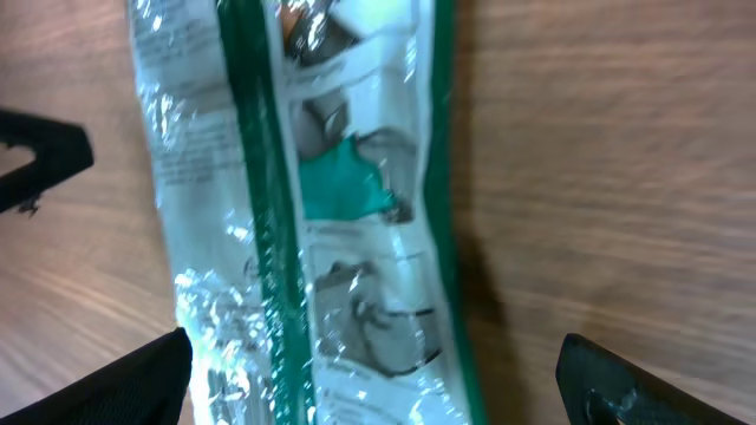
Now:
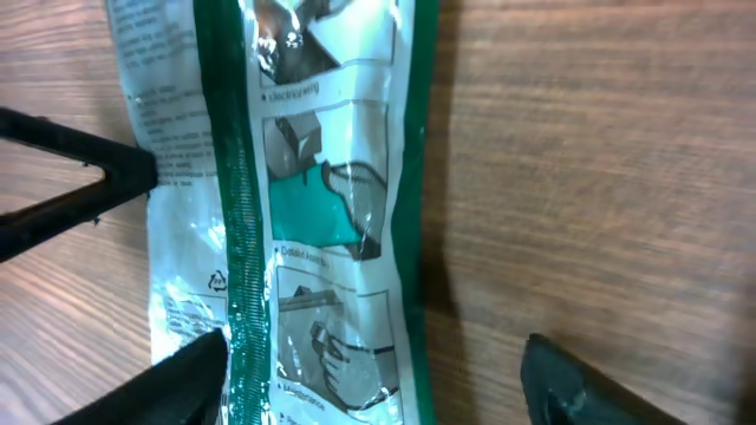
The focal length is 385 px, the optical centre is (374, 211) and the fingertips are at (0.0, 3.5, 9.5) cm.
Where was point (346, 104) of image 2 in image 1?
[372, 75]
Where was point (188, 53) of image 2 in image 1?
[211, 47]
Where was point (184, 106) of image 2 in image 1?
[205, 100]
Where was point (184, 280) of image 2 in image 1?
[217, 272]
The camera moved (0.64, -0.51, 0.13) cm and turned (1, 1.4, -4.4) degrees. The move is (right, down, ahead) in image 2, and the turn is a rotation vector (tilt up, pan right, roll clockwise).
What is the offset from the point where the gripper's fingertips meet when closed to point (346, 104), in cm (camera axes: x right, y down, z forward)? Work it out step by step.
In image 1: (372, 75)
Lens distortion: small
With the camera's turn undone = (372, 75) rotated by (-1, -1.4, 4.4) degrees = (373, 82)
Parallax in x = 373 − 346 = 27 px
Pixels from centre = 373 − 374 = -1 px
Depth = (focal length × move right − pixels from centre × move ahead) ÷ parallax = (385 × 0.64 − (-1) × 0.13) ÷ 27 = (246.4 − (-0.13)) ÷ 27 = 246.53 ÷ 27 = 9.1 cm
Right of the camera = (x − centre x) × depth ÷ focal length = (346 − 374) × 9.1 ÷ 385 = -0.7 cm
Down from the camera = (y − centre y) × depth ÷ focal length = (104 − 211) × 9.1 ÷ 385 = -2.5 cm
From the fingertips = (right, down, depth) − fingertips = (-0.7, -2.5, 9.1) − (0.0, 3.5, 9.5) = (-0.7, -6.0, -0.4) cm
Between the fingers? no
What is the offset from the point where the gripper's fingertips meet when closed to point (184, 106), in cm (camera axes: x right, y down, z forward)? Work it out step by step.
In image 1: (205, 100)
Lens distortion: small
With the camera's turn undone = (205, 100) rotated by (-1, -1.4, 4.4) degrees = (203, 93)
Parallax in x = 203 − 184 = 19 px
Pixels from centre = 203 − 374 = -171 px
Depth = (focal length × move right − pixels from centre × move ahead) ÷ parallax = (385 × 0.64 − (-171) × 0.13) ÷ 19 = (246.4 − (-22.23)) ÷ 19 = 268.63 ÷ 19 = 14.1 cm
Right of the camera = (x − centre x) × depth ÷ focal length = (184 − 374) × 14.1 ÷ 385 = -7.0 cm
Down from the camera = (y − centre y) × depth ÷ focal length = (106 − 211) × 14.1 ÷ 385 = -3.8 cm
From the fingertips = (right, down, depth) − fingertips = (-7.0, -3.8, 14.1) − (0.0, 3.5, 9.5) = (-7.0, -7.3, 4.6) cm
Between the fingers? no
